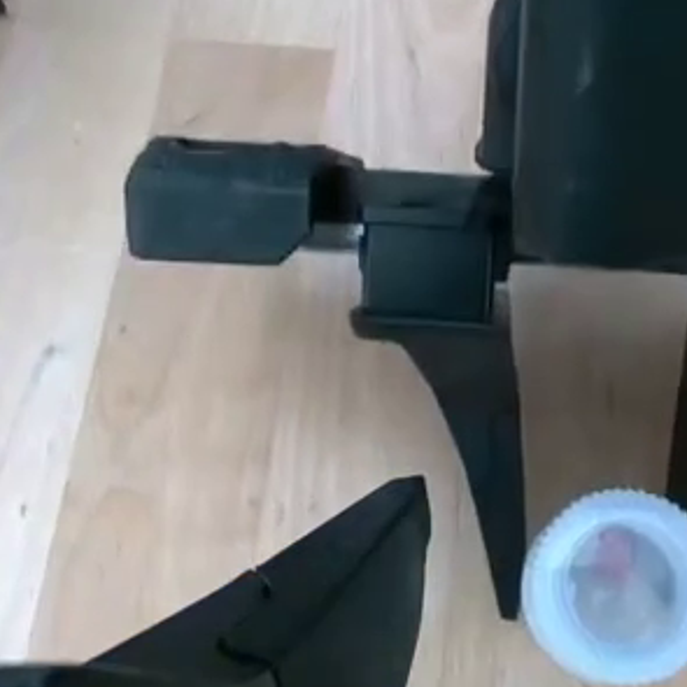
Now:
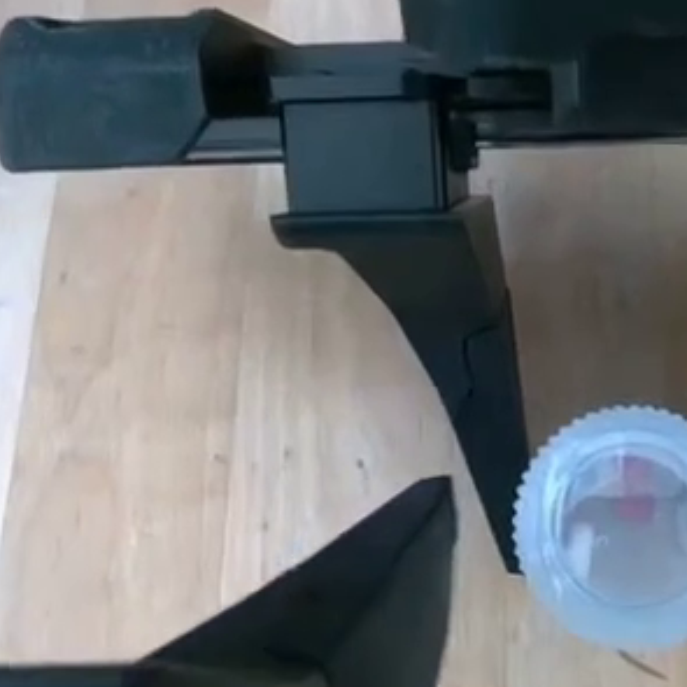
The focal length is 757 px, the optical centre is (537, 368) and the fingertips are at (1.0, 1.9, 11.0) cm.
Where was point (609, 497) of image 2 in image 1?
[605, 564]
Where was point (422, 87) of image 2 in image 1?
[482, 223]
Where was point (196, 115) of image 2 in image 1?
[301, 229]
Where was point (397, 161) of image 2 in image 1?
[455, 279]
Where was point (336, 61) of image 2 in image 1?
[409, 187]
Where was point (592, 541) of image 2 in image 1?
[585, 598]
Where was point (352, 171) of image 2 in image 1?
[419, 282]
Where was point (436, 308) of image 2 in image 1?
[470, 393]
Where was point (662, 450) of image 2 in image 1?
[649, 526]
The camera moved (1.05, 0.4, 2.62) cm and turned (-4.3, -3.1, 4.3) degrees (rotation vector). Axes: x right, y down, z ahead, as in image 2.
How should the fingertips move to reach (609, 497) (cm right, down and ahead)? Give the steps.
In image 1: (605, 564)
Lens distortion: small
With the camera's turn undone = (605, 564) rotated by (4.3, 3.1, -4.3) degrees = (657, 498)
Disparity in x = 657 - 609 = 48 px
Pixels from centre = 657 - 537 = 120 px
Depth = (focal length × move right - pixels from centre × move ahead) / disparity = (757 × 1.05 - 120 × 2.62) / 48 = (794.85 - 314.4) / 48 = 480.45 / 48 = 10.0 cm
Right of the camera = (x - centre x) × depth / focal length = (609 - 537) × 10.0 / 757 = 1.0 cm
Down from the camera = (y - centre y) × depth / focal length = (497 - 368) × 10.0 / 757 = 1.7 cm
From the fingertips = (right, down, depth) - fingertips = (1.0, 1.7, 10.0) - (1.0, 1.9, 11.0) = (0.0, -0.2, -1.0) cm
Would closing now pinch that exact spot? yes
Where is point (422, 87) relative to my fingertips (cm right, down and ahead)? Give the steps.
In image 1: (482, 223)
Lens distortion: small
With the camera's turn undone = (482, 223) rotated by (4.3, 3.1, -4.3) degrees = (509, 167)
Disparity in x = 509 - 422 = 87 px
Pixels from centre = 509 - 537 = -28 px
Depth = (focal length × move right - pixels from centre × move ahead) / disparity = (757 × 1.05 - (-28) × 2.62) / 87 = (794.85 - (-73.36)) / 87 = 868.21 / 87 = 10.0 cm
Right of the camera = (x - centre x) × depth / focal length = (422 - 537) × 10.0 / 757 = -1.5 cm
Down from the camera = (y - centre y) × depth / focal length = (87 - 368) × 10.0 / 757 = -3.7 cm
From the fingertips = (right, down, depth) - fingertips = (-1.5, -3.7, 10.0) - (1.0, 1.9, 11.0) = (-2.5, -5.6, -1.0) cm
Would closing now pinch that exact spot? no
